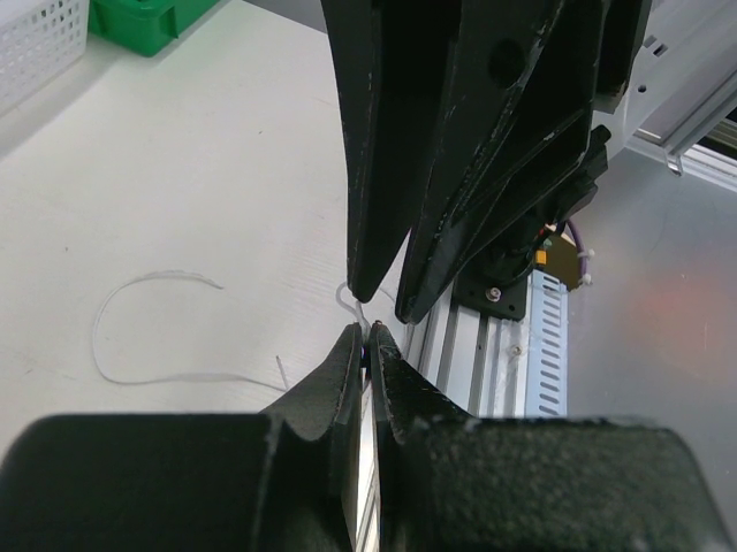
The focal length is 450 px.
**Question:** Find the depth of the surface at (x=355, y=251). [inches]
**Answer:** 5.4 inches

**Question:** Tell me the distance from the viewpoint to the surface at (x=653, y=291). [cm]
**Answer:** 49.0 centimetres

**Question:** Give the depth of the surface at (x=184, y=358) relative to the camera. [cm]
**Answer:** 32.3 centimetres

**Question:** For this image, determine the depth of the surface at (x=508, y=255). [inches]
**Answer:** 16.9 inches

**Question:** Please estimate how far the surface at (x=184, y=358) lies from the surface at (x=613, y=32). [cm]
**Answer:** 31.0 centimetres

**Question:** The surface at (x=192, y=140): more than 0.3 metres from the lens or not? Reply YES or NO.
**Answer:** YES

